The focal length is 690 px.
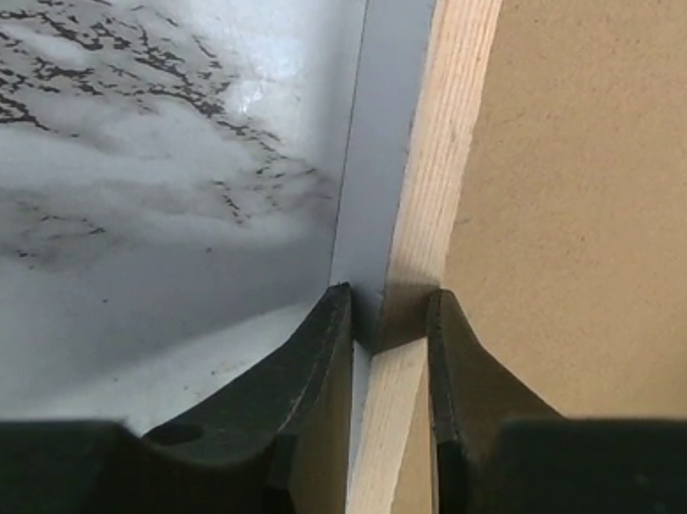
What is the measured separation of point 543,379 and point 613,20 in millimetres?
114

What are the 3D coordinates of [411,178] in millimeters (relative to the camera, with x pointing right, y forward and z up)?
(13, 129, 15)

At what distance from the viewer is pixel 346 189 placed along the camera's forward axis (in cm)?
14.4

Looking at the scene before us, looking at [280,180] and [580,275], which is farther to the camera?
[580,275]

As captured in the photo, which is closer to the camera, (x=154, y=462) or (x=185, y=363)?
(x=154, y=462)

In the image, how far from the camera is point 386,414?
0.161 m

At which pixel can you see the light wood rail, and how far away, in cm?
[453,50], 12.0 cm

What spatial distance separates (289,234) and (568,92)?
0.074m

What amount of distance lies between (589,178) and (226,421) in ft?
0.426

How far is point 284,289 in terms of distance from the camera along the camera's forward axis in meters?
0.153

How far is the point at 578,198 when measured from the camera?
7.06 inches

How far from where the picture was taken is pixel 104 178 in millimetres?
121

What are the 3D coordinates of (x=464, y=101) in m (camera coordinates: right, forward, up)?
(0.023, 0.127, 0.029)

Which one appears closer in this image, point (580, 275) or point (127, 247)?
point (127, 247)

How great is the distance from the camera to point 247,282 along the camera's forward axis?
14.7 cm

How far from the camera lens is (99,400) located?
0.145 metres

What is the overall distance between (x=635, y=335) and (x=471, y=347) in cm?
15.1

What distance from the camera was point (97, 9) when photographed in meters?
0.106
